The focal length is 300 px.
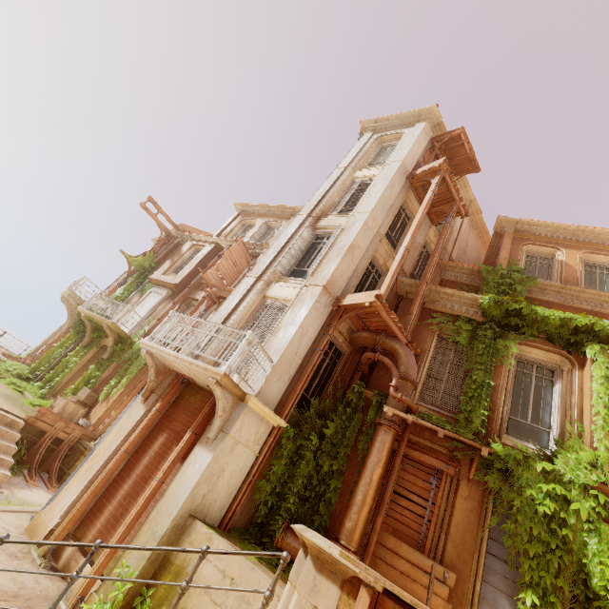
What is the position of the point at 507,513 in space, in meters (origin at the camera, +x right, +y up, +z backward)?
(4.47, -4.60, -6.70)

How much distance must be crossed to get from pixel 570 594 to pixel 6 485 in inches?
532

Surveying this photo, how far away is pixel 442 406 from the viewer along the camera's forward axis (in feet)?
29.1

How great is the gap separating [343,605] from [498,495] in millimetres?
6261

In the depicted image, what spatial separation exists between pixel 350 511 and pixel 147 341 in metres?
6.40

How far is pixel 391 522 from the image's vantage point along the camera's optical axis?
7.28 metres

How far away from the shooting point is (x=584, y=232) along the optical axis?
1416 centimetres

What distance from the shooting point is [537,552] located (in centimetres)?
618

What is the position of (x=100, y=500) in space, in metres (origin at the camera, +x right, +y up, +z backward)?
(-4.73, -4.53, -7.06)

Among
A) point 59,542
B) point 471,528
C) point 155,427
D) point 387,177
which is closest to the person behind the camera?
point 59,542

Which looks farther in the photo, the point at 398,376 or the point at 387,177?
the point at 387,177

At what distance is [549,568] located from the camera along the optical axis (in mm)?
6020

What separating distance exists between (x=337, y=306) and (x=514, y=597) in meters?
7.35

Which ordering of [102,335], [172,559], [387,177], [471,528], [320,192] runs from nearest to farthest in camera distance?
[172,559]
[471,528]
[387,177]
[320,192]
[102,335]

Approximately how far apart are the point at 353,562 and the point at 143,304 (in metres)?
18.9

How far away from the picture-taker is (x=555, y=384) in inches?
346

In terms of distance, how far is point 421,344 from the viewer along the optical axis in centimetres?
997

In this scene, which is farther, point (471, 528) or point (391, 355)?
point (391, 355)

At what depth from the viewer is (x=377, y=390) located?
873 centimetres

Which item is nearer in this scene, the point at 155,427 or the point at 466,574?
the point at 466,574

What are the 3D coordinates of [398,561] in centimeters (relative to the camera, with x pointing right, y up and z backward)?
(204, -561, -664)

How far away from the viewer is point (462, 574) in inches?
251

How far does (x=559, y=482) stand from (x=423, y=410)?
3180 millimetres
